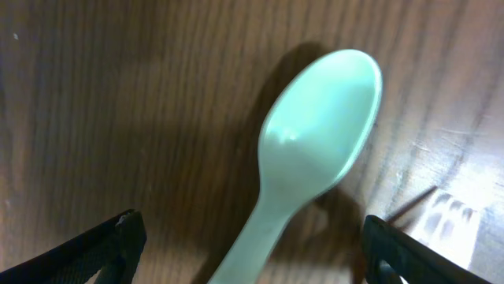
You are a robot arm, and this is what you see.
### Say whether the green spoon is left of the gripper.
No.

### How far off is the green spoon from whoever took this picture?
9.2 centimeters.

